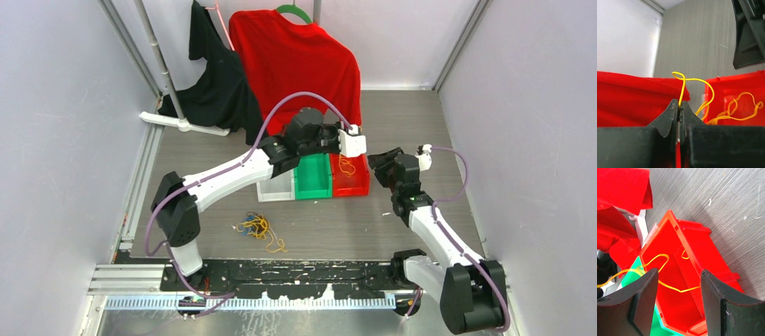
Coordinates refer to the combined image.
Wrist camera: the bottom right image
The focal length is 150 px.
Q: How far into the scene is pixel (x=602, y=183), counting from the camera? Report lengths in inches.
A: About 8.1in from the camera.
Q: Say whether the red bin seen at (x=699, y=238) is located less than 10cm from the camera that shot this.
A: no
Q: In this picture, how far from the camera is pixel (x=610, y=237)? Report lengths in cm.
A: The depth is 49.2cm.
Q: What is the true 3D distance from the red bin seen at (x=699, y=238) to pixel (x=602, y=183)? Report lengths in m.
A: Around 0.157m.
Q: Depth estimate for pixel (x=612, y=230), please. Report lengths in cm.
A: 32.3cm or so.
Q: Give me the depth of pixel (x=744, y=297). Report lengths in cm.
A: Pixel (x=744, y=297) sits about 7.9cm away.
